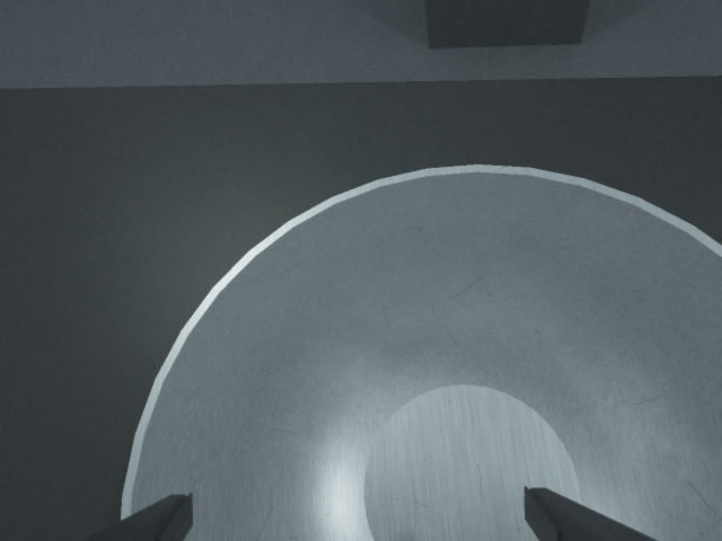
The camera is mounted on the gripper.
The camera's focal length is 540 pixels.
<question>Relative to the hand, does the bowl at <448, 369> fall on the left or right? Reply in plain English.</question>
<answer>The bowl at <448, 369> lies to the gripper's right.</answer>
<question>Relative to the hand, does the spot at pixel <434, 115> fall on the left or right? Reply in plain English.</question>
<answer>The spot at pixel <434, 115> lies to the gripper's right.</answer>
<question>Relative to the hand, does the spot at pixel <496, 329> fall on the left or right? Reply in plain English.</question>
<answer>The spot at pixel <496, 329> lies to the gripper's right.</answer>
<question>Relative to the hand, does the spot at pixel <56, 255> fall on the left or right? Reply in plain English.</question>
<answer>The spot at pixel <56, 255> lies to the gripper's left.</answer>
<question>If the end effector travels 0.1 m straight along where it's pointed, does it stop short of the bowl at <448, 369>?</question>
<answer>Nope</answer>
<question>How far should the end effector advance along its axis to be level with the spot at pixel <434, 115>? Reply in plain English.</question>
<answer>For the fingertips to be even with the spot at pixel <434, 115>, the arm must advance 0.148 m.</answer>
